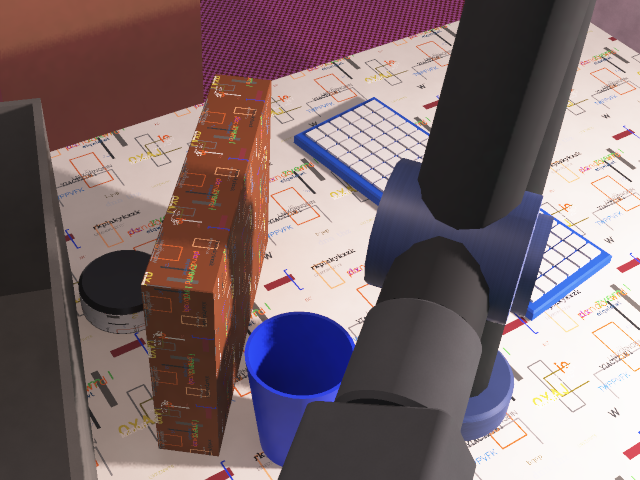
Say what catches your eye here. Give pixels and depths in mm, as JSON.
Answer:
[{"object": "box", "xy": [209, 266], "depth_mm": 683}]

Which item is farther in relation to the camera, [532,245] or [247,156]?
[247,156]

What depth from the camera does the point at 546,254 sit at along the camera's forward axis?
981 mm

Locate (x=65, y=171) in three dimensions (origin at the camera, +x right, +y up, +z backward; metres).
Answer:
(-0.283, 0.076, -1.061)

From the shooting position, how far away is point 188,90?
225.0 centimetres

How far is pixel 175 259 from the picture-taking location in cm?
68.6

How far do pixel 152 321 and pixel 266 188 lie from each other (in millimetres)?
263

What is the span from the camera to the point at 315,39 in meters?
3.04

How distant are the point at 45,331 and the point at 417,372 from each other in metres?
0.52

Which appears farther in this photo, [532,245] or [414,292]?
[532,245]

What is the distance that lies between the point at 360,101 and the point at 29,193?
48.1cm

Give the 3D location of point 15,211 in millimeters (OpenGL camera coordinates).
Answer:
(-272, 25, -852)

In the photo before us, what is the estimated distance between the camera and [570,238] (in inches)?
39.39

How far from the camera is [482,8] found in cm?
47.2

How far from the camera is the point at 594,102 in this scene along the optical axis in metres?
1.22

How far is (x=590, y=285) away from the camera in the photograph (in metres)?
0.98

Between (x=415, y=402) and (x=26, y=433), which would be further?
(x=26, y=433)

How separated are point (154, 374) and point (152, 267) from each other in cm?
10.2
